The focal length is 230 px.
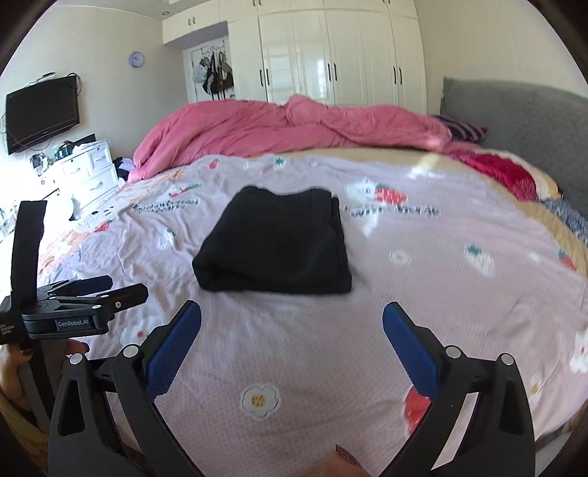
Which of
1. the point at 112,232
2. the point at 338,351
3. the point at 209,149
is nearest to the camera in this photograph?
the point at 338,351

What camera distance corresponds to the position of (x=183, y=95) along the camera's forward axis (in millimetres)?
2648

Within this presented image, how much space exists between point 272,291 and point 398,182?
0.47 metres

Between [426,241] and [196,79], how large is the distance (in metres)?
3.75

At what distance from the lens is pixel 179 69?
92.73 inches

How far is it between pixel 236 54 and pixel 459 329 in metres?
3.09

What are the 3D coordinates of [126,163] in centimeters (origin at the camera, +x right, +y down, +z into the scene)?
(-146.7, -69.3, 151.7)

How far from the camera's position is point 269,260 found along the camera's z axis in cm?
25.7

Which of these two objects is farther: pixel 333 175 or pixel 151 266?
pixel 333 175

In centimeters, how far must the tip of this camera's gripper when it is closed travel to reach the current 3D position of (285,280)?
12.6

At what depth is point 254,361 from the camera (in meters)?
0.19

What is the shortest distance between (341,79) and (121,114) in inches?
98.59

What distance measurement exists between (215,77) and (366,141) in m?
2.85

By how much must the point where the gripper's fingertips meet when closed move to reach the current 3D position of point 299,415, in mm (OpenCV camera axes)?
(5, 106, 14)

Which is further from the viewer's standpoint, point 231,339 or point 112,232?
point 112,232

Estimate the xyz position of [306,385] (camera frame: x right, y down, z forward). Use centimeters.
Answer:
(1.2, 12.4, 16.6)

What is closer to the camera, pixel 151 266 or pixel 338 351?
pixel 338 351

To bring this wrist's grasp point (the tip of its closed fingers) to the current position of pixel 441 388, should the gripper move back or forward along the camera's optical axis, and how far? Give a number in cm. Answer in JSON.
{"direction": "back", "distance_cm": 8.3}

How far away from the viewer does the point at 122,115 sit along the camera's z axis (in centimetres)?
160.4

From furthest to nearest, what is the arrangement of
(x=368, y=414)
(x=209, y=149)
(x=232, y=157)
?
(x=209, y=149) → (x=232, y=157) → (x=368, y=414)

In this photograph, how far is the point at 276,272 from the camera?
0.26 m

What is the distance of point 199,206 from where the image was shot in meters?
0.53

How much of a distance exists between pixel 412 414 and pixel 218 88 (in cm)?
366.8

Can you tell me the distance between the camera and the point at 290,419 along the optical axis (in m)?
0.14

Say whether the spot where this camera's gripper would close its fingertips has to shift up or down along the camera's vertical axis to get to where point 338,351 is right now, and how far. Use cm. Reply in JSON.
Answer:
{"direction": "down", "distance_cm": 6.7}

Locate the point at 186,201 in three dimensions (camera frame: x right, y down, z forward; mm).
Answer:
(-289, -108, 562)

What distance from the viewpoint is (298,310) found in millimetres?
242
